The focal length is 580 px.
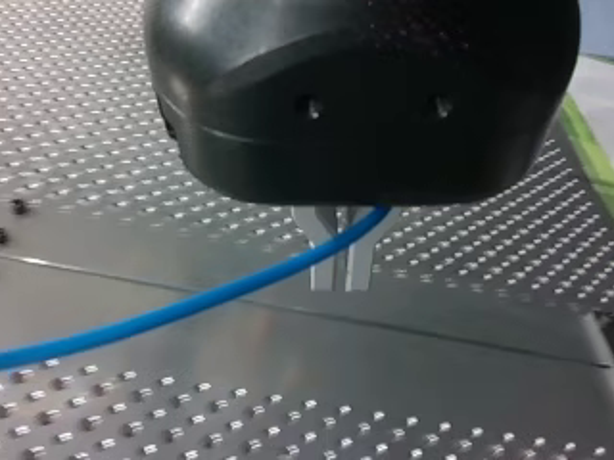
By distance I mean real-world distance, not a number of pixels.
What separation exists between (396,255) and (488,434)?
14.9 centimetres

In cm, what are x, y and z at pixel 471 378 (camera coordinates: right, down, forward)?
(10.3, 9.4, 36.7)

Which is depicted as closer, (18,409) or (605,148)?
(18,409)

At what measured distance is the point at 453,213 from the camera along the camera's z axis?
50.8 cm

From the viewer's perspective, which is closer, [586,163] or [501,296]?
[501,296]

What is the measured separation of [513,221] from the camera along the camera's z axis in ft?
1.714

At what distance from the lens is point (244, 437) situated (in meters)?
0.297

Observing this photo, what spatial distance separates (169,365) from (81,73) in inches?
13.05

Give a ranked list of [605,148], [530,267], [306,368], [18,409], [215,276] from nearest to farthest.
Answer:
1. [18,409]
2. [306,368]
3. [215,276]
4. [530,267]
5. [605,148]

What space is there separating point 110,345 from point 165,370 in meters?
0.034

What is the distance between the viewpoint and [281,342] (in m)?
0.351

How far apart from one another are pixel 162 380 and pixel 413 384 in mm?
149

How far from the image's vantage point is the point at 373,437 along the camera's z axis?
31.6 centimetres

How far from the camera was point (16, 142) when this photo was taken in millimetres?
434

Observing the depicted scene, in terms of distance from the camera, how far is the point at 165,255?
0.382m

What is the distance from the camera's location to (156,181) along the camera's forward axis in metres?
0.440

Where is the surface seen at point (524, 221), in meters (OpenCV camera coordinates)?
(0.195, -0.008, 0.527)
